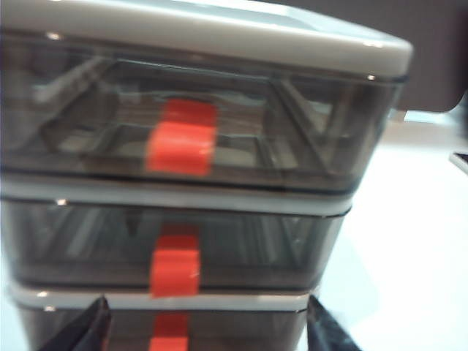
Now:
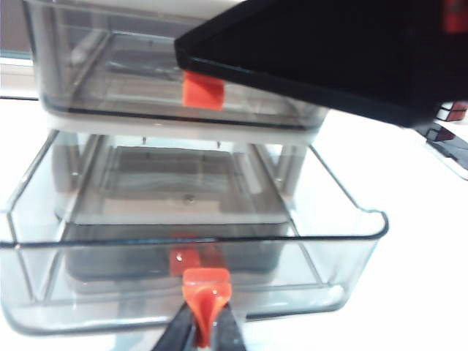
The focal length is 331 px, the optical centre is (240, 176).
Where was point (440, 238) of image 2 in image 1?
out of view
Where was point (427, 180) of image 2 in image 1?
out of view
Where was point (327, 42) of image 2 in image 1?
moved
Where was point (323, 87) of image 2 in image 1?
moved
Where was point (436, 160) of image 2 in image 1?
out of view
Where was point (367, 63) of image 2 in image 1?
moved
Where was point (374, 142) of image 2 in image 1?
[429, 175]
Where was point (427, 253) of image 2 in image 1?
out of view
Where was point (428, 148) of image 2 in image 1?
out of view
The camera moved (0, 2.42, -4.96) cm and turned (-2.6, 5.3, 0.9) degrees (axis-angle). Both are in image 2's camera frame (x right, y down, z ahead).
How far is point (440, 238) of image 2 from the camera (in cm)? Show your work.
Match in image 1: out of view, so can't triangulate
Estimated depth ~ 29.9 cm
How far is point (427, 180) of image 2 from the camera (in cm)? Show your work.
Match in image 1: out of view, so can't triangulate
Estimated depth ~ 40.0 cm
